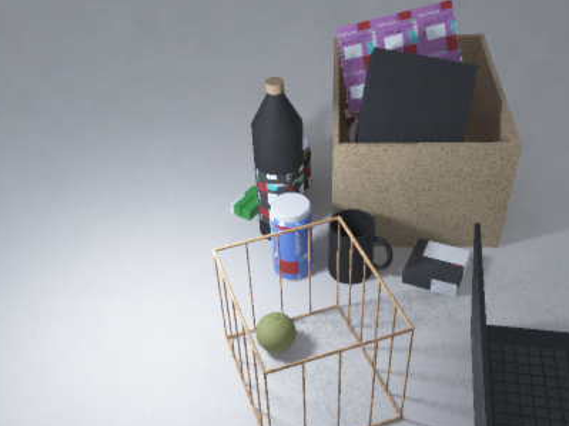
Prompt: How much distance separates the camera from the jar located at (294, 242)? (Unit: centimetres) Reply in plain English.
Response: Measured from the camera, the jar located at (294, 242) is 115.2cm away.

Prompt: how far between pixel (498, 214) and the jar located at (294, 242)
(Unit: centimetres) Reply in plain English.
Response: The real-world distance between pixel (498, 214) and the jar located at (294, 242) is approximately 36.3cm.

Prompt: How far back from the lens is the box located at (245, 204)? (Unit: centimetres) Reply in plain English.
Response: From the viewpoint of this photo, the box located at (245, 204) is 134.8cm away.

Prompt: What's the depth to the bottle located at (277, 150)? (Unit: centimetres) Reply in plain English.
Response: The depth of the bottle located at (277, 150) is 116.2cm.

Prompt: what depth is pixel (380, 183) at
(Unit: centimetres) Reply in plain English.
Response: Pixel (380, 183) lies at roughly 118.1cm from the camera.

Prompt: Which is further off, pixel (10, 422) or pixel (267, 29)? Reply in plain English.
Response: Comparing how far pixel (10, 422) and pixel (267, 29) are from the camera, the farther is pixel (267, 29).

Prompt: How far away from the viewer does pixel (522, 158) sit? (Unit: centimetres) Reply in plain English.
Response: From the lens, pixel (522, 158) is about 146.7cm away.

